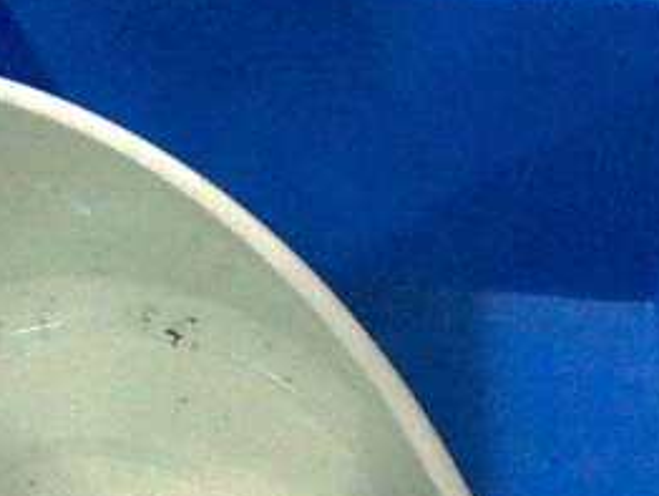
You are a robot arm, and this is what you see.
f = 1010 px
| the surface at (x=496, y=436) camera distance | 45.3 cm. |
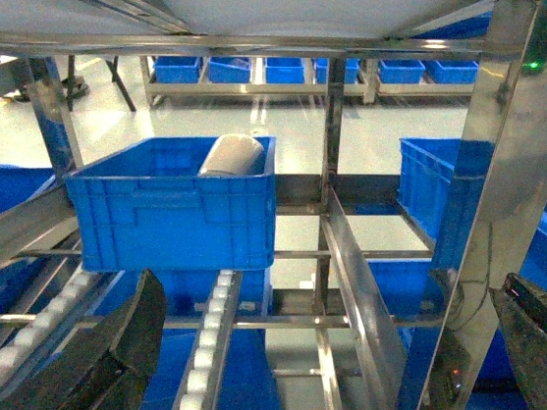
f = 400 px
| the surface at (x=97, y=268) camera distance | 66.2 cm. |
